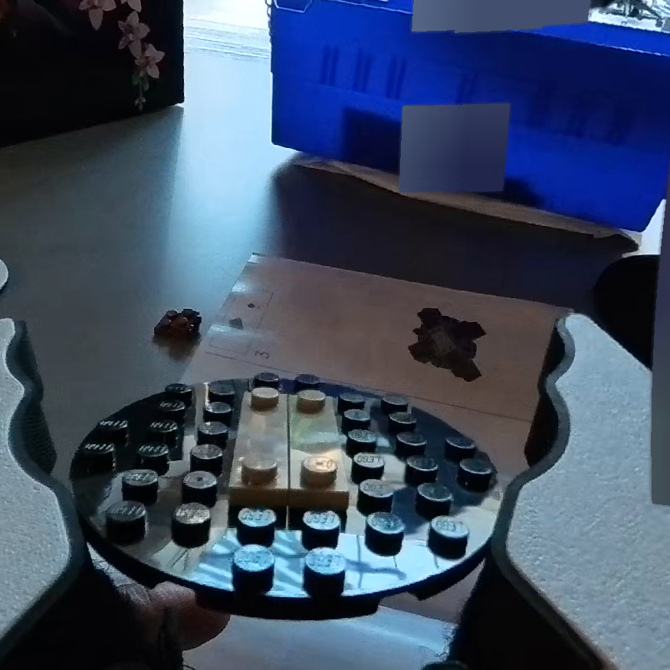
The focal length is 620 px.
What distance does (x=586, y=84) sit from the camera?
1.246 ft

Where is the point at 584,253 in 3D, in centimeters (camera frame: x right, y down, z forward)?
(15.6, -5.3, 41.0)

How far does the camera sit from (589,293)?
1.203 feet

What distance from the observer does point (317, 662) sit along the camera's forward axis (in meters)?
0.167

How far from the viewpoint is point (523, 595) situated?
2.72 inches

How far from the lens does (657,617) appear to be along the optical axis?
6.8 centimetres

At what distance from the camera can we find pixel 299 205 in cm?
41.3

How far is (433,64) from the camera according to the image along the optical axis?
399 millimetres

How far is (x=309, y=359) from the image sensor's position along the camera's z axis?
277 millimetres

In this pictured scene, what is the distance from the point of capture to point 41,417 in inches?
3.88
